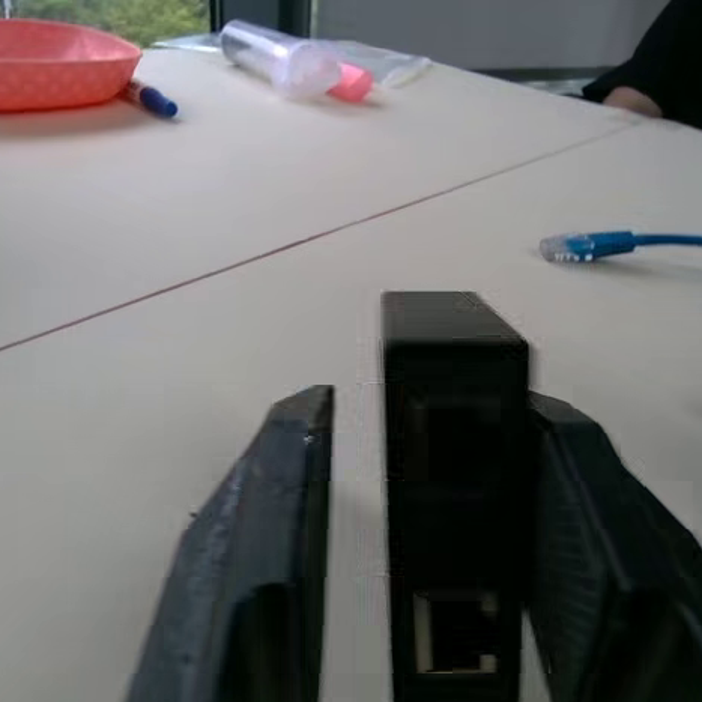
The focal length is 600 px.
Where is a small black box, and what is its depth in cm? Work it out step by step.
Pixel: (456, 496)
Opposite edges: (386, 504), (531, 500)
Apparent span = sqrt((531 - 386)^2 + (504 - 500)^2) = 145 px
Real span ≈ 1.9 cm
Depth = focal length * real span / apparent span = 600 * 1.9 / 145 = 7.9 cm
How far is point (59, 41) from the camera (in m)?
0.480
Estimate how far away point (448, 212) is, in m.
0.322
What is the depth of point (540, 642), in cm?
7.6
